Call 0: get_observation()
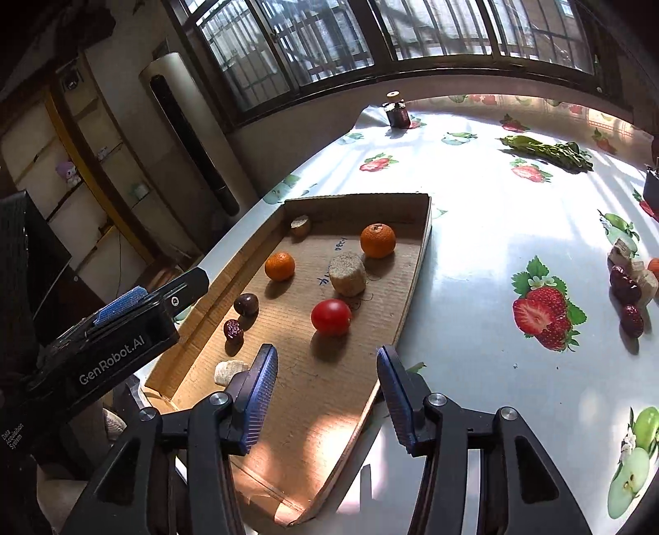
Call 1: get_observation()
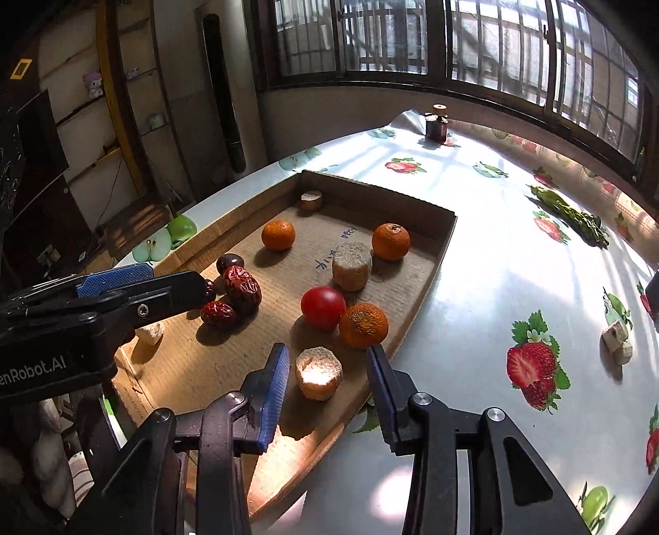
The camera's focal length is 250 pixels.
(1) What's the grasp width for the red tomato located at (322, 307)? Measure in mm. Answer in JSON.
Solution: {"estimate_mm": 31}
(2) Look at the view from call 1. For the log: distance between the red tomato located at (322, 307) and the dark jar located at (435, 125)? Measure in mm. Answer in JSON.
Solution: {"estimate_mm": 580}
